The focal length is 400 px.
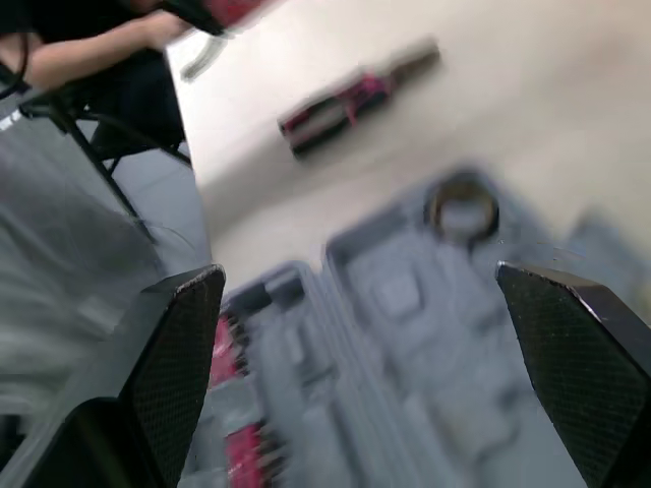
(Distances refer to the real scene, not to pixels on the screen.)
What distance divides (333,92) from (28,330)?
563 mm

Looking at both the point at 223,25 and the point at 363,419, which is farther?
the point at 223,25

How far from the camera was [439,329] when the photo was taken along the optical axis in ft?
0.721

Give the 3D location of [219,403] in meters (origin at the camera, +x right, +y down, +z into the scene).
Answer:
(-0.066, 0.097, 0.240)

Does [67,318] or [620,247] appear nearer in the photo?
[620,247]

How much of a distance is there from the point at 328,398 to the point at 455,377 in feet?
0.229

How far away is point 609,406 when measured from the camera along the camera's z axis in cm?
6.3

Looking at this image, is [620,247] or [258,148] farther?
[258,148]

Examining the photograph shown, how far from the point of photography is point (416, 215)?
263mm

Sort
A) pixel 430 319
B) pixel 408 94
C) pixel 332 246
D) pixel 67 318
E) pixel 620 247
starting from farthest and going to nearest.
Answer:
pixel 67 318 > pixel 408 94 > pixel 332 246 > pixel 430 319 > pixel 620 247

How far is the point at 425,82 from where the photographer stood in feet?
1.121

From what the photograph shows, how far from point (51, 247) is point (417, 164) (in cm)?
67.1

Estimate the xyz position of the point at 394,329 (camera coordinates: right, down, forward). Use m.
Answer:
(0.039, 0.050, 0.230)

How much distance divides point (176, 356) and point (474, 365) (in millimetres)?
172

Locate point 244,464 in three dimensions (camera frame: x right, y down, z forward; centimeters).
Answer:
(-4.5, 12.0, 21.3)

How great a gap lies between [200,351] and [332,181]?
254 mm

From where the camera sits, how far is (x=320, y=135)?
341 millimetres

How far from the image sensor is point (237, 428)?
0.227 metres

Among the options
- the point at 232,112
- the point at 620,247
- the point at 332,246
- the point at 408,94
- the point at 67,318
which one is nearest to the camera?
the point at 620,247

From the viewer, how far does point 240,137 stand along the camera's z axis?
0.409m

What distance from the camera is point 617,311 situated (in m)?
0.068

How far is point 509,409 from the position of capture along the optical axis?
0.187 meters

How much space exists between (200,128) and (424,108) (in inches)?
10.08
